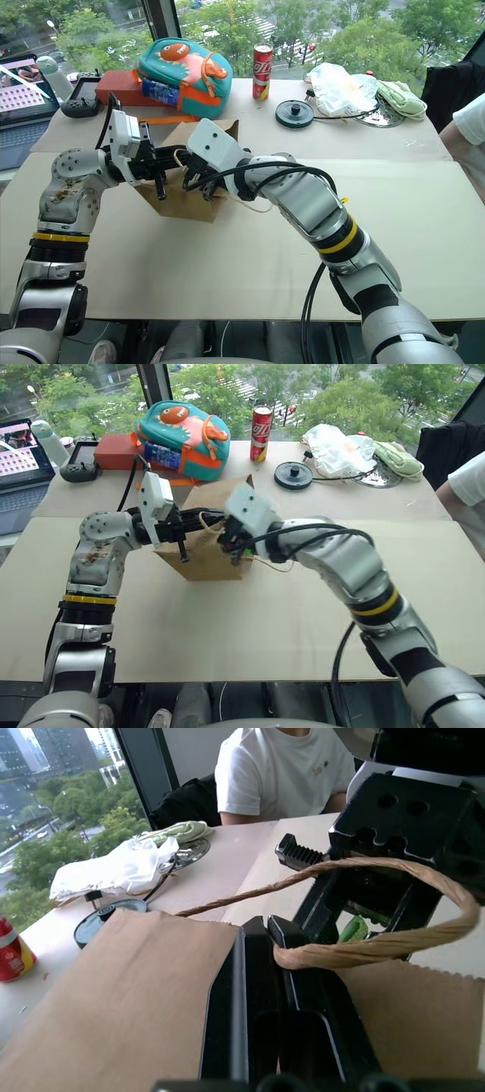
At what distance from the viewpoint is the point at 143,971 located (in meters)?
0.12

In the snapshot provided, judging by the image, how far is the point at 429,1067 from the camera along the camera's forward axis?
75 millimetres

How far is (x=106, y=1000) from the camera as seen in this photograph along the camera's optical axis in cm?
11.9

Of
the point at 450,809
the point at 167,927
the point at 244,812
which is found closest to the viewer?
the point at 450,809

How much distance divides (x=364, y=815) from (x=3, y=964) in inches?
19.30

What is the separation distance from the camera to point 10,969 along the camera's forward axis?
1.347 ft

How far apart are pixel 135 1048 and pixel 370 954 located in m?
0.08

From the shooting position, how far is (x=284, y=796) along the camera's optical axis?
87.0cm

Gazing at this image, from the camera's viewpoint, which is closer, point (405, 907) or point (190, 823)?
point (405, 907)

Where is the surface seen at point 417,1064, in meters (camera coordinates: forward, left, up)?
(0.076, -0.045, -0.039)

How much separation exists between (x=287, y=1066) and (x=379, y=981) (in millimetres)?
39

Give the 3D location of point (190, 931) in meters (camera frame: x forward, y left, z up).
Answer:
(0.127, 0.022, -0.008)

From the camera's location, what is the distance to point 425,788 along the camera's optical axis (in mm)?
99

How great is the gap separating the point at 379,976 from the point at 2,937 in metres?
0.48

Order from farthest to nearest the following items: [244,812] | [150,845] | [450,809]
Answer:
[244,812]
[150,845]
[450,809]

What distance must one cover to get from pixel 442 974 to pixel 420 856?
0.04 m

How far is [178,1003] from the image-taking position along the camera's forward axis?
10.8 cm

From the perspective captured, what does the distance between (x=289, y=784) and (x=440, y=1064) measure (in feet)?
2.92

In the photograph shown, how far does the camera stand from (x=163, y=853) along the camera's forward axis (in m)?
0.56

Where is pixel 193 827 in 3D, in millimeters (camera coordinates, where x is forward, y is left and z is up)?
(669, 110, 188)

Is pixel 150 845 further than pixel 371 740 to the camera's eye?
Yes

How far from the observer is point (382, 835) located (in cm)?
9.6

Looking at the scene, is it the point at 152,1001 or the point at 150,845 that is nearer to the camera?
the point at 152,1001
